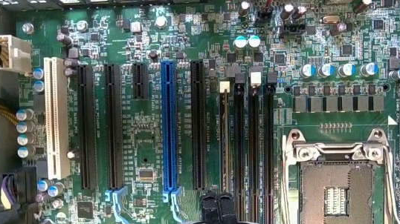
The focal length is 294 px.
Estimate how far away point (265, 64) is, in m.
0.205
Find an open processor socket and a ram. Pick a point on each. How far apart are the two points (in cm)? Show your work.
Open processor socket: pixel (335, 200), depth: about 20.5 cm
Ram: pixel (225, 137), depth: about 20.7 cm
Offset across the image: about 8.9 cm
Depth offset = 20.7 - 20.5 = 0.2 cm
Distance = sqrt(offset across the image^2 + depth offset^2) = sqrt(8.9^2 + 0.2^2) = 8.9 cm
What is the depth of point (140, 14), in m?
0.210
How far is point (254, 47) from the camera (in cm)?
19.7
